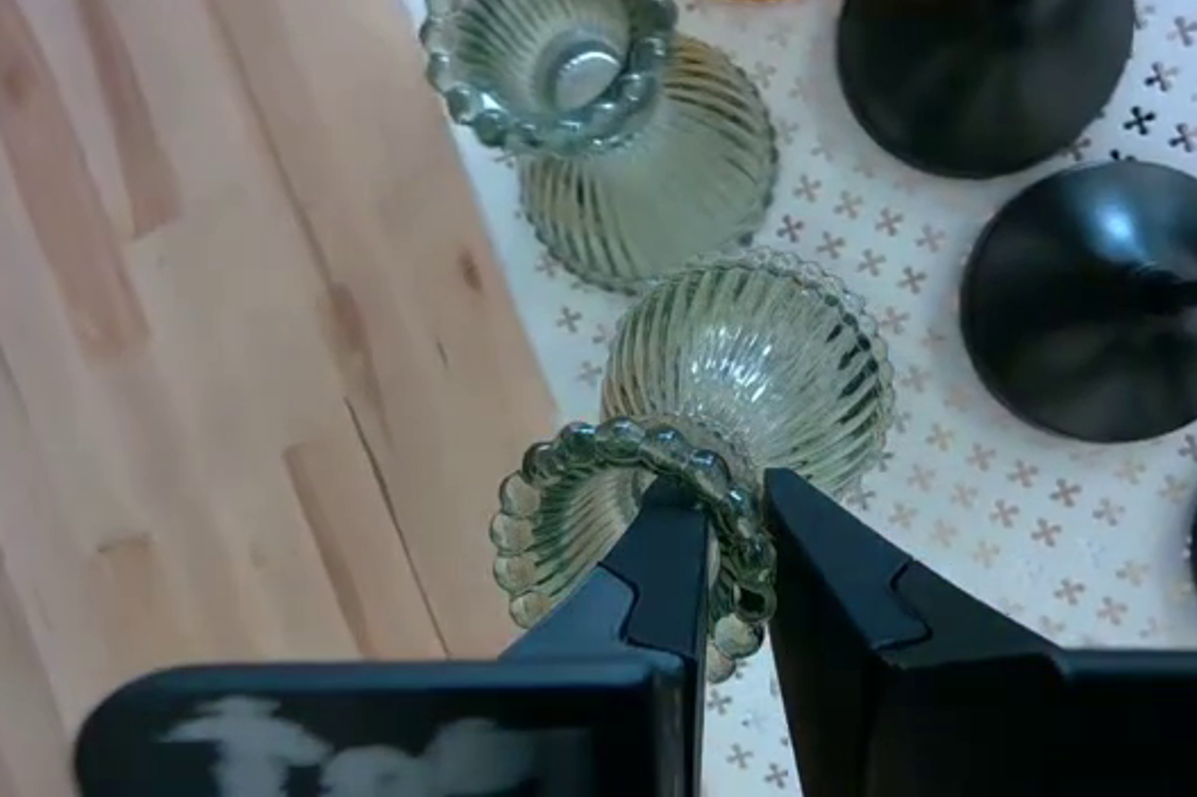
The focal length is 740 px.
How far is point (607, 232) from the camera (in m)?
0.18
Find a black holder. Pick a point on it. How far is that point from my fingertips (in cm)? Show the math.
Where the fingertips would meet: at (747, 510), depth ≈ 10.9 cm
Black holder: at (984, 60), depth ≈ 16.9 cm
Ahead = object depth - fingertip depth = 16.9 - 10.9 = 6.0 cm
Right of the fingertips ≈ 6.1 cm
Down from the fingertips ≈ -9.3 cm
Total distance = √(ahead² + right² + down²) = √(6.0² + 6.1² + (-9.3)²) = 12.6 cm
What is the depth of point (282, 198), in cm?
36.4
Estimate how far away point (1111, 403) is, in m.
0.18
